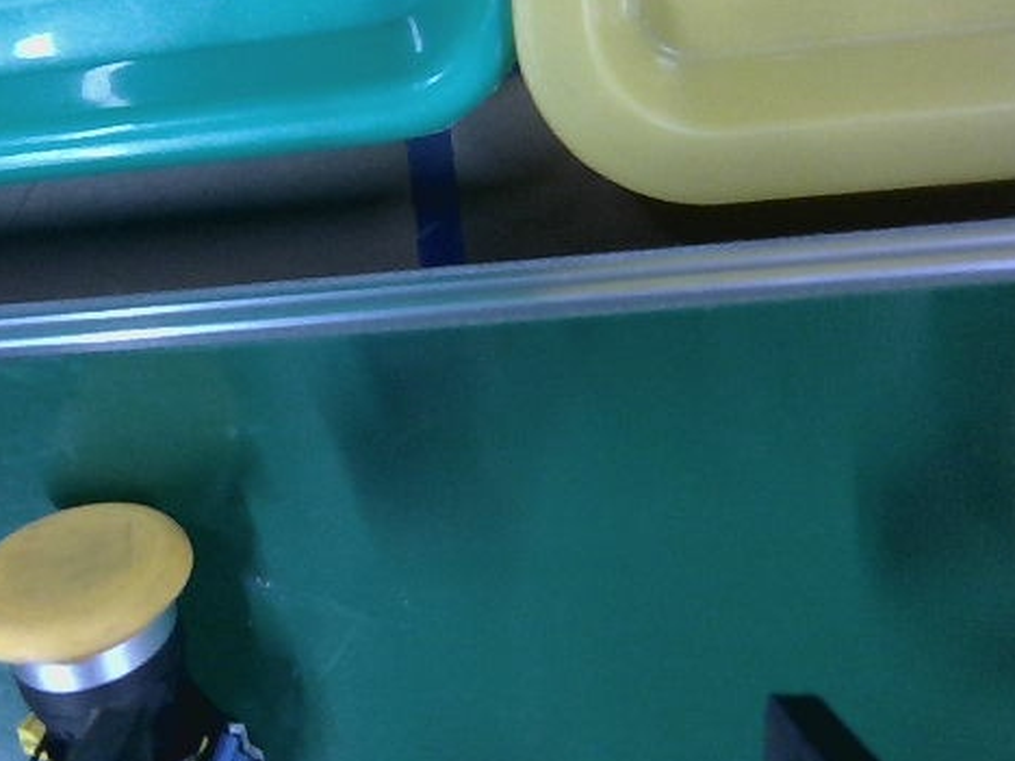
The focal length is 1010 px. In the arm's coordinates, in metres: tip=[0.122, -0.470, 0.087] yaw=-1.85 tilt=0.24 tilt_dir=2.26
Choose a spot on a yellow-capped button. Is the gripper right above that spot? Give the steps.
Yellow-capped button: pixel (81, 577)
Going straight down, the gripper lands at: (461, 634)
Error right in the picture ≈ -0.064 m
Error up in the picture ≈ 0.017 m
Picture right, in the arm's axes = (cos(yaw), sin(yaw)) = (cos(-1.85), sin(-1.85)) = (-0.276, -0.961)
Picture up, in the arm's axes = (-sin(yaw), cos(yaw)) = (0.961, -0.276)
Move = error right * picture right + error up * picture up = -0.064 * (-0.276, -0.961) + 0.017 * (0.961, -0.276) = (0.034, 0.057) m
Goal = tip + move = (0.122, -0.470) + (0.034, 0.057) = (0.156, -0.413) m
Distance to move = sqrt(0.034^2 + 0.057^2) = 0.066 m
Lined up (within 0.02 m)? 0.066 >= 0.02, so no
